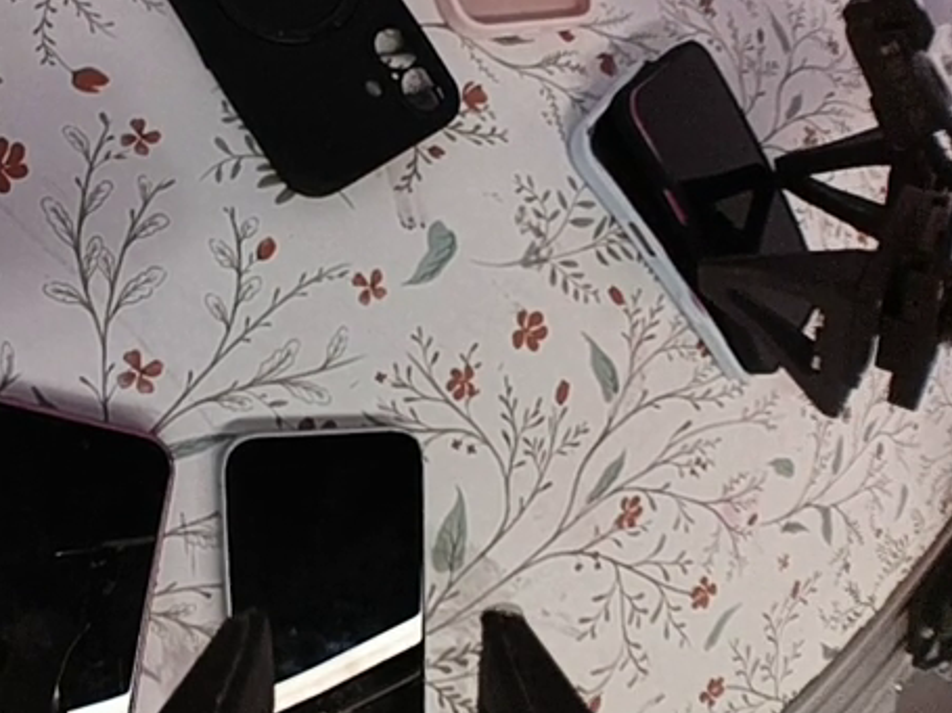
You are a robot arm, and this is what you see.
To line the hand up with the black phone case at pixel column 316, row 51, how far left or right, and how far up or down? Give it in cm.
left 2.0 centimetres, then up 5.8 centimetres

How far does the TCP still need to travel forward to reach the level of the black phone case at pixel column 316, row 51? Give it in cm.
approximately 18.3 centimetres

